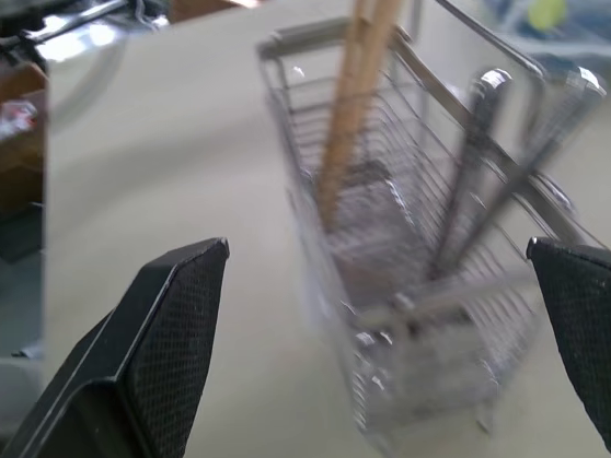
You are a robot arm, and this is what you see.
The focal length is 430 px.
**Question:** What depth does the camera see point (170, 382) at (cm)? Digits only.
**Answer:** 6.8

**Question:** Tell me if point (587, 361) is nearer to the camera than 18 cm.
**Answer:** Yes.

**Question:** How far back from the lens is point (346, 154) (cm)? Digits only.
**Answer:** 27.8

**Question:** Please report the distance between the lens and point (369, 435). I need it in cm. Digits only.
**Answer:** 23.2

**Question:** closer to camera: point (461, 167) or point (337, 157)?
**Answer:** point (461, 167)

**Question:** Point (566, 290) is less than 6 cm from camera, true?
**Answer:** No.

